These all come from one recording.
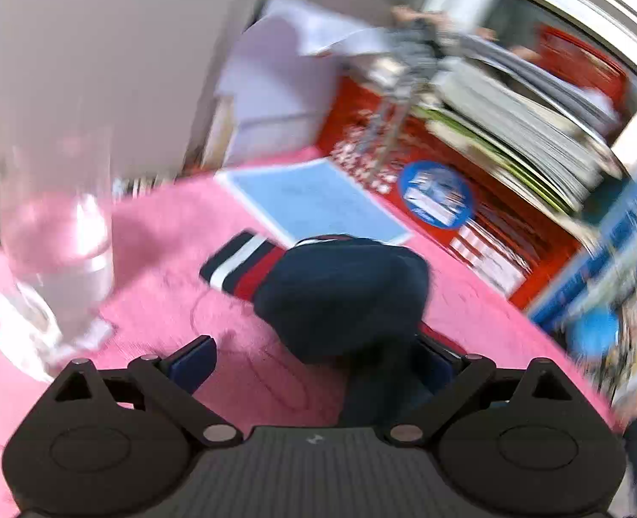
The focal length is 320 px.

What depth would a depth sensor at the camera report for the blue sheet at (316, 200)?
339 millimetres
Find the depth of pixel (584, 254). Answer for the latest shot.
285 millimetres
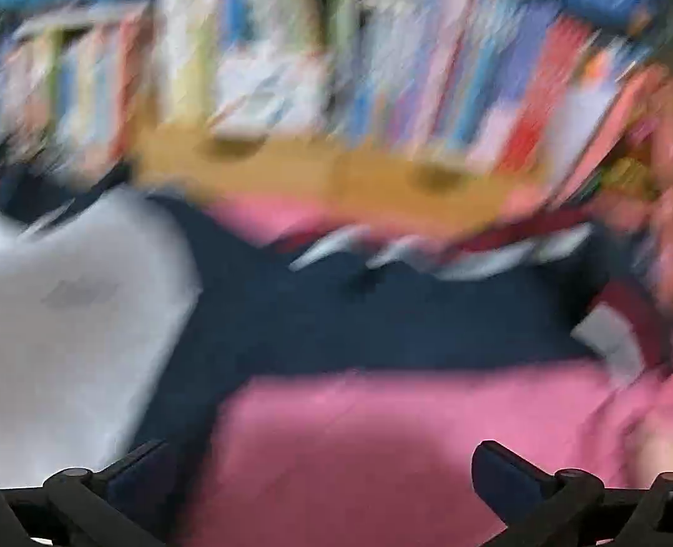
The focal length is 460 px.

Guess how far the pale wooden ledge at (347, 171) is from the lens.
528 millimetres
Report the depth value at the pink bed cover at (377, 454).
243 millimetres
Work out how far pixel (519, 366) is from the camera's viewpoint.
339 millimetres
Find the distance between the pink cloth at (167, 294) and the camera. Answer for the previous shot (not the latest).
177 millimetres
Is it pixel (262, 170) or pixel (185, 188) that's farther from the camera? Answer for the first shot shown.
pixel (262, 170)
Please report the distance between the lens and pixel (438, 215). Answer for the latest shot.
540 millimetres
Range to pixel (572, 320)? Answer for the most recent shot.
389 millimetres
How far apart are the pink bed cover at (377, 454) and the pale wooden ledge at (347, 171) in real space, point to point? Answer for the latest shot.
357 millimetres
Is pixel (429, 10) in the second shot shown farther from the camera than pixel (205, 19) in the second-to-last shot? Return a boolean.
true
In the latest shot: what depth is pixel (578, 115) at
460 millimetres
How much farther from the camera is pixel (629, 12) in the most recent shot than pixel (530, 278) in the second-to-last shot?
93 millimetres
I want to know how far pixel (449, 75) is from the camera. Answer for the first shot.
294 millimetres
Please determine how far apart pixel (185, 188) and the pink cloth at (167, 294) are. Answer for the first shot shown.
125 millimetres
